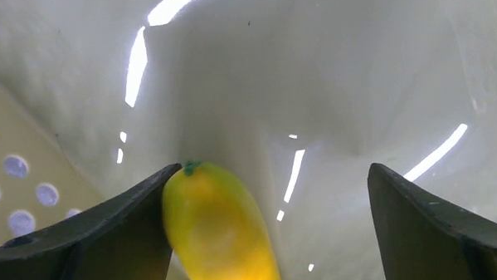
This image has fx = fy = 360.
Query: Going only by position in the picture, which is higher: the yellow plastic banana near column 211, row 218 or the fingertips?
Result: The fingertips.
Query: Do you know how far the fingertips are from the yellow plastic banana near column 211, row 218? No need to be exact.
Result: Around 4cm.
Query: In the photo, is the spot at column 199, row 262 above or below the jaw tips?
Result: Below.
